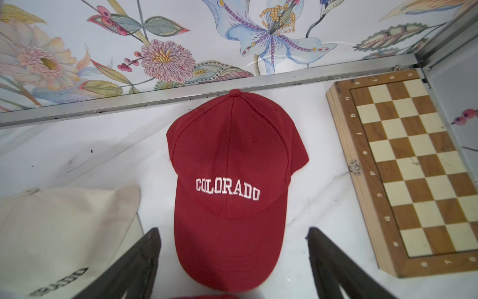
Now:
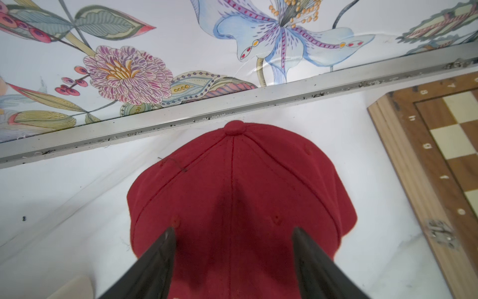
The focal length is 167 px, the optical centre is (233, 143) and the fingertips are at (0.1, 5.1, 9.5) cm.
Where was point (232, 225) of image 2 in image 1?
[230, 140]
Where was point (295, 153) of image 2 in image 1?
[268, 108]
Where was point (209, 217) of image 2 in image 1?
[218, 136]
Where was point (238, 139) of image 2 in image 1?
[236, 98]
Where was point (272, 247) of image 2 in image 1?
[251, 152]
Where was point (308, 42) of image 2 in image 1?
[290, 45]
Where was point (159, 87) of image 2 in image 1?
[185, 70]
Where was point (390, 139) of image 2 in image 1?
[335, 113]
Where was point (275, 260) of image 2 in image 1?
[250, 157]
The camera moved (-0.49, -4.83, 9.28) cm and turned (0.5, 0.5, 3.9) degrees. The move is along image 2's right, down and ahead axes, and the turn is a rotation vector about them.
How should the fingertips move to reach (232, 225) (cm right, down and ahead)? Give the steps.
Match in image 1: (230, 140)
Lens distortion: small, but non-square pixels can throw off triangulation
Depth ~ 9.8 cm
Right of the camera ~ 0.0 cm
Down from the camera ~ 4.5 cm
From the fingertips = (right, down, depth) - fingertips = (0.0, 4.5, 9.8) - (0.1, 5.1, 9.5) = (-0.1, -0.6, 0.3) cm
Between the fingers? yes
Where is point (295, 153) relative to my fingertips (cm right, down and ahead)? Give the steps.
Match in image 1: (268, 108)
Lens distortion: small, but non-square pixels can throw off triangulation
Depth ~ 11.2 cm
Right of the camera = (x - centre x) * depth / focal length = (295 - 233) * 11.2 / 167 = 4.2 cm
Down from the camera = (y - centre y) * depth / focal length = (153 - 143) * 11.2 / 167 = 0.7 cm
From the fingertips = (right, down, depth) - fingertips = (4.2, 0.7, 11.2) - (0.1, 5.1, 9.5) = (4.1, -4.4, 1.7) cm
Between the fingers? no
